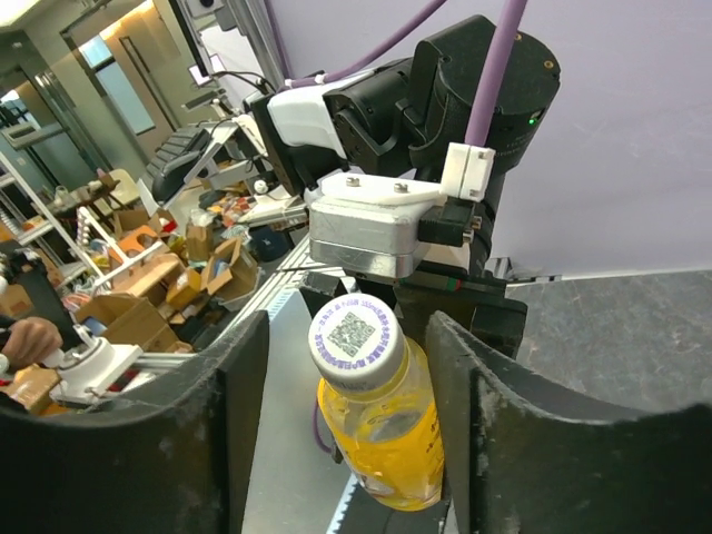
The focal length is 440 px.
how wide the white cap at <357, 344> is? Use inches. Around 1.1 inches, I'd say.
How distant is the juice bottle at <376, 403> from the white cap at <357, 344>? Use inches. My estimate is 1.2 inches.
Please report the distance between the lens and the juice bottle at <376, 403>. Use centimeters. Somewhere near 15.2 centimeters.
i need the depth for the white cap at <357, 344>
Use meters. It's roughly 0.135 meters from the lens.
